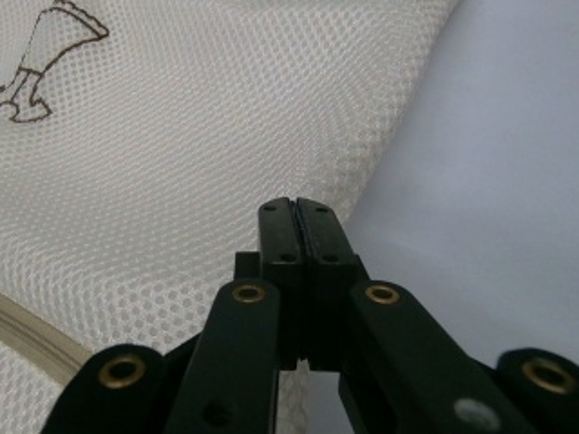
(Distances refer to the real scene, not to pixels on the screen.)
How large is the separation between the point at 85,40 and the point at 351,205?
17.2 cm

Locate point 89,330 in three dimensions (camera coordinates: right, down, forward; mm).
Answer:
(-64, 36, 121)

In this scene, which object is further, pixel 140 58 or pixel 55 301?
pixel 140 58

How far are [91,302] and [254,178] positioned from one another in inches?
3.10

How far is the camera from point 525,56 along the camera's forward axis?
178 mm

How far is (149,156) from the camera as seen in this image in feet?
0.59

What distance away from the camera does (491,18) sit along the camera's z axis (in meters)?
0.19

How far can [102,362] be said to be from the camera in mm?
57

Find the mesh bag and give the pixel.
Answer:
(149, 181)

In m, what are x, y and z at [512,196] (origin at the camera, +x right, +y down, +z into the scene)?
(0.081, -0.008, 0.150)

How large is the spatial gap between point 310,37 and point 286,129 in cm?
5.0

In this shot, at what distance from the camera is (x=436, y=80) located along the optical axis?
0.18m

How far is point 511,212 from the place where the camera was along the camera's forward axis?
14.8 centimetres

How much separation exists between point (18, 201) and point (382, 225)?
0.16m

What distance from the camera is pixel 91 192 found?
17.2 cm

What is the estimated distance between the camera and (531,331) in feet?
0.43

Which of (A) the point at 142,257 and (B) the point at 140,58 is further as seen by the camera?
(B) the point at 140,58
